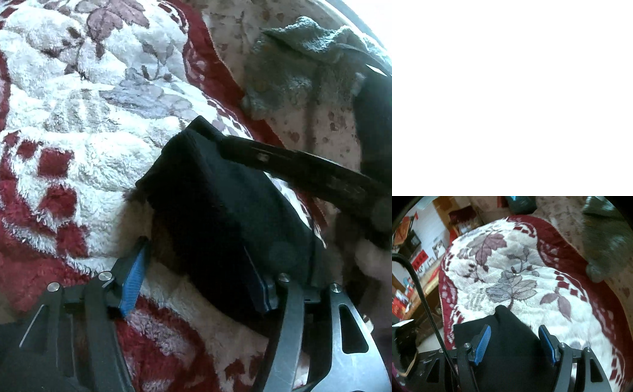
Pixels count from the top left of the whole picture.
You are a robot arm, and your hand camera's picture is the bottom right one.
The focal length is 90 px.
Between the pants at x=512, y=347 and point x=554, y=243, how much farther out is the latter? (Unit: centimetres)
12.9 centimetres

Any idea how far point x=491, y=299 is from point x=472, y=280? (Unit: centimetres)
10.7 centimetres

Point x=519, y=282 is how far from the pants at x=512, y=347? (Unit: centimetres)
16.6 centimetres

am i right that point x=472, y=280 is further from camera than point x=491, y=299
Yes

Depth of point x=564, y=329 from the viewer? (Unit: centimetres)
13.8 centimetres

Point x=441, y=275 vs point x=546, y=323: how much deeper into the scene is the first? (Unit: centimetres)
10.9 centimetres

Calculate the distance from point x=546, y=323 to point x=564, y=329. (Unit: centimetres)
3.6 centimetres

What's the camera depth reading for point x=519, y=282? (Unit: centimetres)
23.7 centimetres

